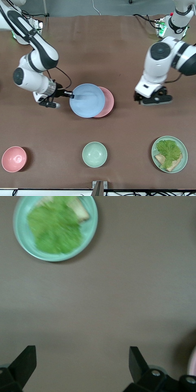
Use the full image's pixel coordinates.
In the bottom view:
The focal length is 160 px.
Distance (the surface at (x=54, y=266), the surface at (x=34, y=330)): 16 centimeters
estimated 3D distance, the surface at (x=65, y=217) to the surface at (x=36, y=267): 14 centimeters
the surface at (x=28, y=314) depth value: 38 centimeters
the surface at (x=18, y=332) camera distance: 38 centimeters
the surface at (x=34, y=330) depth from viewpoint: 38 centimeters
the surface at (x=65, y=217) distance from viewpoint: 35 centimeters
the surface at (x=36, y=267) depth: 39 centimeters
